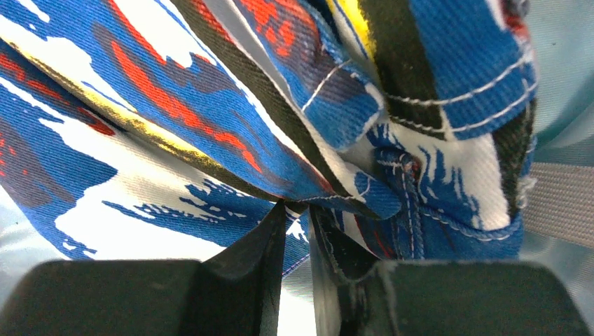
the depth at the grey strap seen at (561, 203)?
0.085 meters
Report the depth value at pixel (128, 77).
0.099 meters
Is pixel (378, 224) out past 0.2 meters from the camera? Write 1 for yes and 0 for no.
0
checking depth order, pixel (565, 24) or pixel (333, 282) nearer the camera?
pixel (333, 282)
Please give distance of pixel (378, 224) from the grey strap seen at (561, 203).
0.051 meters
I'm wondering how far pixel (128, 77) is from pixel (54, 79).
0.030 meters
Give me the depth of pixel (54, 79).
0.104 meters
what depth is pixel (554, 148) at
0.087 meters
